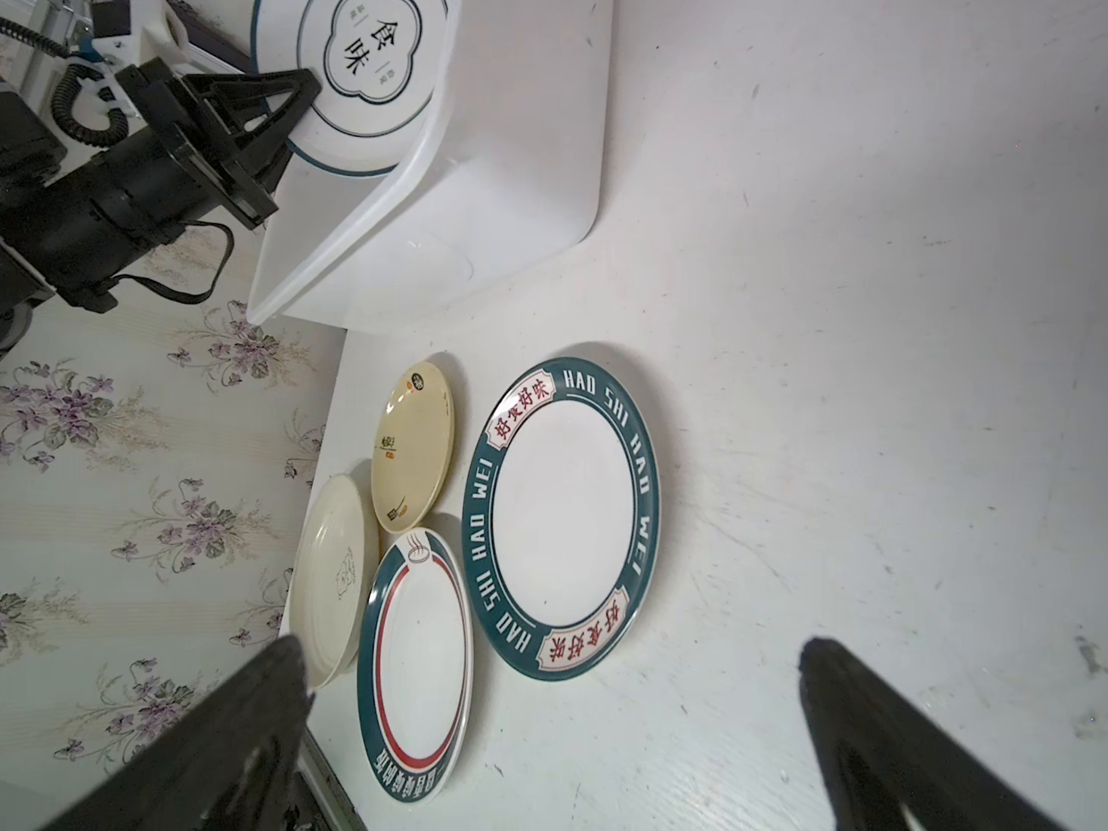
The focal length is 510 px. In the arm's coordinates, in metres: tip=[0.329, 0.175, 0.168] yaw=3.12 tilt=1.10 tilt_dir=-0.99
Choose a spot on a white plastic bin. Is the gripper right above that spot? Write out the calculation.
White plastic bin: at (516, 146)
Where the gripper would land: (860, 627)
Offset right in the image ≈ -0.107 m
Offset up in the image ≈ 0.237 m
Image right, in the arm's axes = (cos(yaw), sin(yaw)) = (cos(3.12), sin(3.12)) = (-1.000, 0.022)
Image up, in the arm's axes = (-sin(yaw), cos(yaw)) = (-0.022, -1.000)
Move = offset right × image right + offset up × image up = -0.107 × (-1.000, 0.022) + 0.237 × (-0.022, -1.000) = (0.102, -0.239) m
New position = tip + move = (0.329, 0.175) + (0.102, -0.239) = (0.431, -0.064) m
Length of the move = √(0.102² + (-0.239)²) = 0.260 m
Lined up (within 0.02 m)? 0.260 ≥ 0.02, so no
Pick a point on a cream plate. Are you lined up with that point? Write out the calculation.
Cream plate: at (415, 426)
Where the gripper would land: (860, 627)
Offset right in the image ≈ -0.374 m
Offset up in the image ≈ 0.150 m
Image right, in the arm's axes = (cos(yaw), sin(yaw)) = (cos(3.12), sin(3.12)) = (-1.000, 0.022)
Image up, in the arm's axes = (-sin(yaw), cos(yaw)) = (-0.022, -1.000)
Move = offset right × image right + offset up × image up = -0.374 × (-1.000, 0.022) + 0.150 × (-0.022, -1.000) = (0.371, -0.158) m
New position = tip + move = (0.329, 0.175) + (0.371, -0.158) = (0.700, 0.017) m
Length of the move = √(0.371² + (-0.158)²) = 0.403 m
Lined up (within 0.02 m)? 0.403 ≥ 0.02, so no
